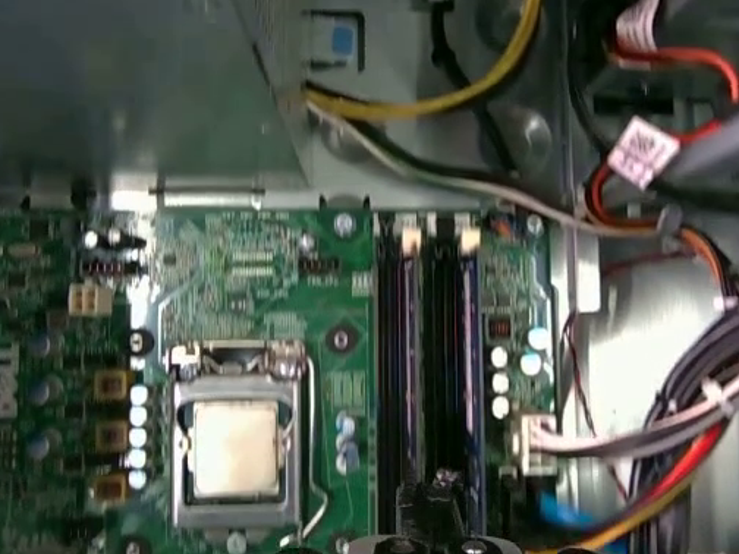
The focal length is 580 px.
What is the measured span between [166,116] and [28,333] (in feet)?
0.39

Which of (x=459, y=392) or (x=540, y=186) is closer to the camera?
(x=459, y=392)

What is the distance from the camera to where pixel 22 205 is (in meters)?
0.23

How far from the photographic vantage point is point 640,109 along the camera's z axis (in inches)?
9.17

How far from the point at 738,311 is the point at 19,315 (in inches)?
9.61

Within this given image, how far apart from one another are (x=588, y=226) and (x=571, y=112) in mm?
54

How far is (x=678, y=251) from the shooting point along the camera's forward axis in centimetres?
23.6

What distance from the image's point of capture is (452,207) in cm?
22.9

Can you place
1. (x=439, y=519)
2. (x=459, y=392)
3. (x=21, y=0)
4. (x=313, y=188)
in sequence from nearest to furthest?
(x=21, y=0) < (x=439, y=519) < (x=459, y=392) < (x=313, y=188)

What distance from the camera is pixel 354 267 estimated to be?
0.22 metres

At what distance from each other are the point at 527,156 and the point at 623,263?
60 millimetres

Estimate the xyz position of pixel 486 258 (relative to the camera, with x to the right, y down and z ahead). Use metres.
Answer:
(0.045, -0.007, 0.222)

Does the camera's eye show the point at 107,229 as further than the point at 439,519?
Yes

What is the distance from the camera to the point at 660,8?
17.1 centimetres

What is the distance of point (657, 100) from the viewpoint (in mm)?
233

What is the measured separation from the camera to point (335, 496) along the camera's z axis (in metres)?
0.21

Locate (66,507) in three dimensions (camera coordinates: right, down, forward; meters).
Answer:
(-0.109, 0.084, 0.212)

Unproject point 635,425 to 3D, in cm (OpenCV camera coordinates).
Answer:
(11.0, 6.2, 23.5)

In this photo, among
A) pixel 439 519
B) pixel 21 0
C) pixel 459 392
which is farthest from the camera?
pixel 459 392

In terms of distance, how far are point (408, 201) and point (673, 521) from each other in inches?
5.59

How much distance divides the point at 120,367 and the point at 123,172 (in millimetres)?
71

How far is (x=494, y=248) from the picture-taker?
222 mm

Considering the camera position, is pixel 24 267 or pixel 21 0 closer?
pixel 21 0
